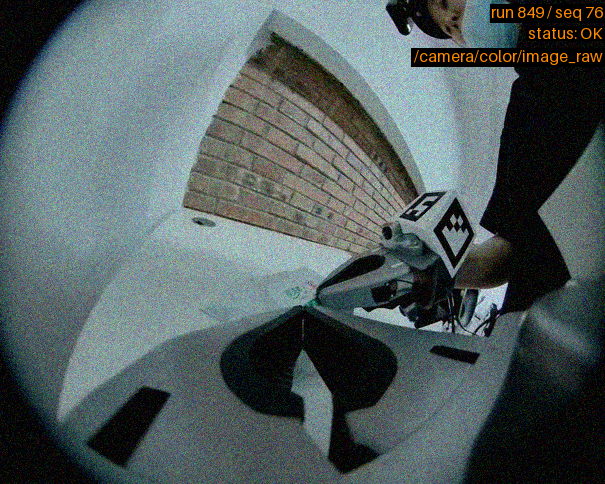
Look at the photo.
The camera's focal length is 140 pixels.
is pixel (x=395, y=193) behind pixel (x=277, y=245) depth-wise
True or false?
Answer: True
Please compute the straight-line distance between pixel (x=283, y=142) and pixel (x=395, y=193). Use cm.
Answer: About 88.0cm
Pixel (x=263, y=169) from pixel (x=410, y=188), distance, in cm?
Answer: About 120.4cm
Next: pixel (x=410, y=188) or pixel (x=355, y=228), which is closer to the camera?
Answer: Pixel (x=355, y=228)
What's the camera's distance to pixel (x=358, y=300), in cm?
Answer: About 14.0cm
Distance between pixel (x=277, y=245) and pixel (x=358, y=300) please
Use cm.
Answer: About 34.6cm
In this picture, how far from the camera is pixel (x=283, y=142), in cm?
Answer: About 44.6cm
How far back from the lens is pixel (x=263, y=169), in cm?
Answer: About 45.6cm
